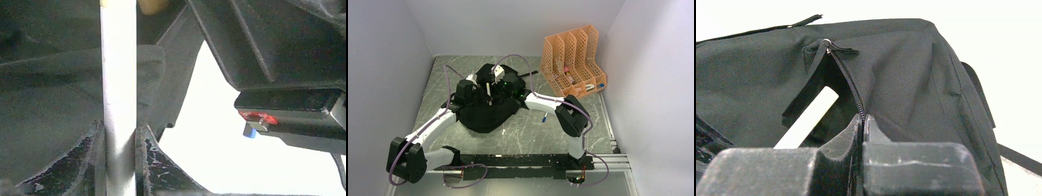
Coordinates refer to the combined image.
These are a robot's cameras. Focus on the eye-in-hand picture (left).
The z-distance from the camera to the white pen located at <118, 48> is 109 millimeters.
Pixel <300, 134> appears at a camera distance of 128 millimeters.
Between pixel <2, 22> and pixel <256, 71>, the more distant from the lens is pixel <2, 22>.
